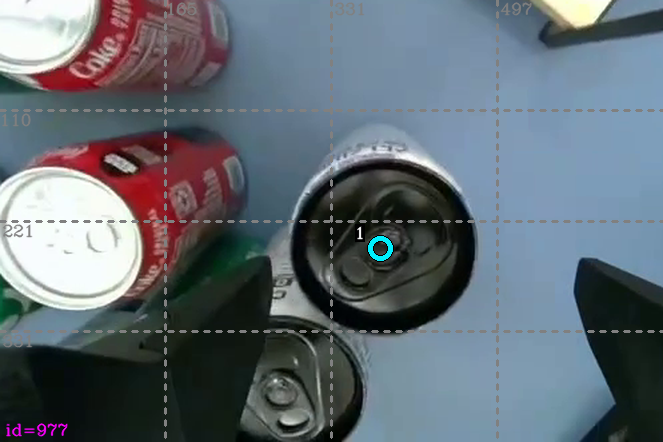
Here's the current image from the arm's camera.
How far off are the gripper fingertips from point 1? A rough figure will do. 3 cm
